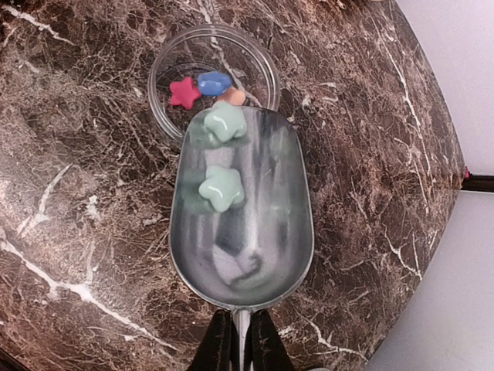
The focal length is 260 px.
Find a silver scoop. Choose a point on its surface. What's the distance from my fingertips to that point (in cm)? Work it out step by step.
Where the fingertips would meet: pixel (240, 320), depth: about 9.4 cm
Silver scoop: pixel (244, 256), depth: about 10.6 cm
Ahead = object depth - fingertip depth = 10.6 - 9.4 = 1.2 cm
Right of the fingertips: about 0.1 cm
Down from the fingertips: about -2.3 cm
Total distance = sqrt(ahead^2 + right^2 + down^2) = sqrt(1.2^2 + 0.1^2 + (-2.3)^2) = 2.6 cm
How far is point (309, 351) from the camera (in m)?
0.276
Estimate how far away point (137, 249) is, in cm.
19.3
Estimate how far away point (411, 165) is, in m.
0.338
